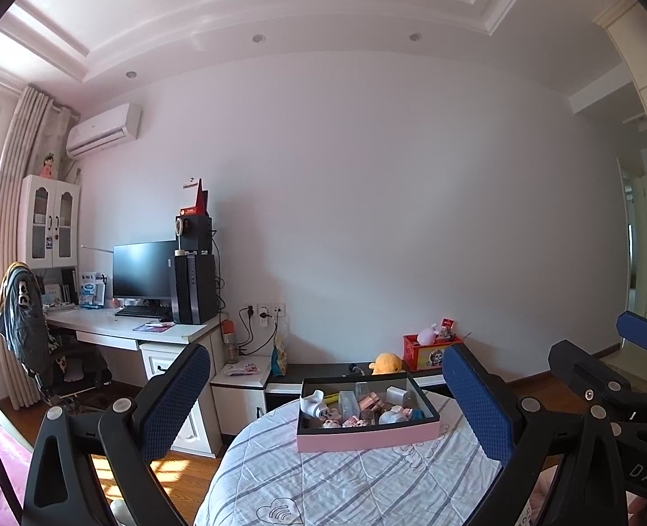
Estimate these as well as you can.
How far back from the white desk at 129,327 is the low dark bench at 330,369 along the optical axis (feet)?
Around 1.2ft
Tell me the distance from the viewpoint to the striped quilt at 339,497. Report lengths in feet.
Around 1.0ft
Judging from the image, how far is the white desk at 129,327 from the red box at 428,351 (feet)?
Around 5.4ft
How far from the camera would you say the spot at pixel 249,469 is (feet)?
Around 1.2ft
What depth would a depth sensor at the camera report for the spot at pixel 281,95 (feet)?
Around 5.5ft
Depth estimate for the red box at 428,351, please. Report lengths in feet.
Around 4.8ft
